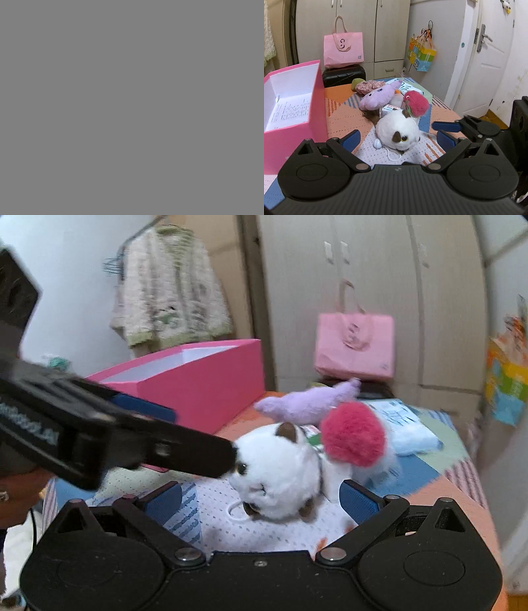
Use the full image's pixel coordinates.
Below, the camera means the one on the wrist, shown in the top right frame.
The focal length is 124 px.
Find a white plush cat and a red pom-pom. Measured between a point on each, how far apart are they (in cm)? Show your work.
White plush cat: at (397, 130), depth ~ 18.6 cm
Red pom-pom: at (416, 103), depth ~ 23.7 cm
Offset across the image ~ 5.5 cm
Depth offset = 23.7 - 18.6 = 5.1 cm
Straight-line distance = sqrt(offset across the image**2 + depth offset**2) = sqrt(5.5**2 + 5.1**2) = 7.5 cm
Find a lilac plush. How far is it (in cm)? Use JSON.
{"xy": [378, 97], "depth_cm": 25.0}
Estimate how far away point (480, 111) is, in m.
1.275
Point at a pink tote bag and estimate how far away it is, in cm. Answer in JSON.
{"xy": [343, 48], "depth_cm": 81.4}
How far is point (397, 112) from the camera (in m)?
0.212
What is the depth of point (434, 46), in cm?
86.6
